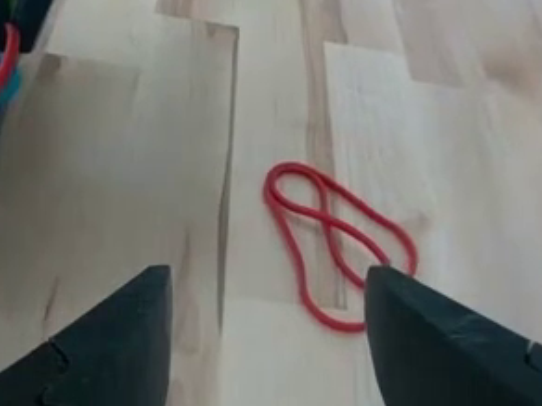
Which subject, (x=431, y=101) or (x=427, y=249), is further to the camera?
(x=431, y=101)

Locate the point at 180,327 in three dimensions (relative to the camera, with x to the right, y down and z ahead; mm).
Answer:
(-29, 40, 193)

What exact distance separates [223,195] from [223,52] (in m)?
0.088

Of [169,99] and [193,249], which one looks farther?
[169,99]

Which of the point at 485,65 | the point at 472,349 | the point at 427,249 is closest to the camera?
the point at 472,349

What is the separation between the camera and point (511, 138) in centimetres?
29.1

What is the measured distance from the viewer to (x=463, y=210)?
0.255 m

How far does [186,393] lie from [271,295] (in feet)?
0.150

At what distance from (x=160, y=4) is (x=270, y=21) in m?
0.057

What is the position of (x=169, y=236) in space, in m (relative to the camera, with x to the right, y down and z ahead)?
(-0.037, 0.012, 0.214)

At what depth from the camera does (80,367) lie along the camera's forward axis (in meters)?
0.066

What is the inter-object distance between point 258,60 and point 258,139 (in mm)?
54

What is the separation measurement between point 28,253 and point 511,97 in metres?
0.243

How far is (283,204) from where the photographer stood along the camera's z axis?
23.4cm

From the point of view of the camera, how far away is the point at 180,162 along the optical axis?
0.775 feet

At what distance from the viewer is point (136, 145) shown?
9.31 inches

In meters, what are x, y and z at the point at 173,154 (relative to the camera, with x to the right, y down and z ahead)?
(-0.039, -0.019, 0.238)

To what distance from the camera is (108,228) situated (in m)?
0.209

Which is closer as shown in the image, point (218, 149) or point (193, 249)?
point (193, 249)

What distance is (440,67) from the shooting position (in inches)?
12.42

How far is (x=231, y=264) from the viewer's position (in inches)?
8.35

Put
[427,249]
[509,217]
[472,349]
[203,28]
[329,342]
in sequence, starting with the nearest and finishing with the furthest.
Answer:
[472,349], [329,342], [427,249], [509,217], [203,28]

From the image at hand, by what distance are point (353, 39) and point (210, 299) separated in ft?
0.572
